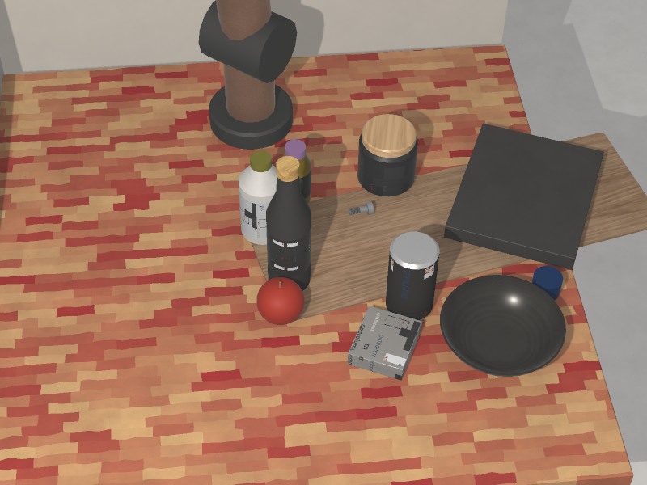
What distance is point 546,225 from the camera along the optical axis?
186.3 cm

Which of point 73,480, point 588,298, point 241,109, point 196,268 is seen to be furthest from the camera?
point 588,298

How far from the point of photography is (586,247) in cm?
275.1

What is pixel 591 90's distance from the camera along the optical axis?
3076 mm

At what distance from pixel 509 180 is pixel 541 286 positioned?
0.20m

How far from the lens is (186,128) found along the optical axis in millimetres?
2027

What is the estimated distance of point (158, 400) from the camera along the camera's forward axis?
66.63 inches

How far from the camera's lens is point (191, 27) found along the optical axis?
2.14 metres

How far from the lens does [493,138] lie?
6.492 feet

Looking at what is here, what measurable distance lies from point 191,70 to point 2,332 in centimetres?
58.1

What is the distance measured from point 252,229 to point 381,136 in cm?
23.2

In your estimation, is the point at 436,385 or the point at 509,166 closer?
the point at 436,385

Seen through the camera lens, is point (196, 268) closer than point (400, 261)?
No

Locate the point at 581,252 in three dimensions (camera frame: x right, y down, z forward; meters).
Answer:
(0.548, 0.022, 2.742)

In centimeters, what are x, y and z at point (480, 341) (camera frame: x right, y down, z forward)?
(21.4, 13.5, 175.7)

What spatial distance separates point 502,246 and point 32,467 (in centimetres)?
72.0

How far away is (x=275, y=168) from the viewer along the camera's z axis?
5.911ft
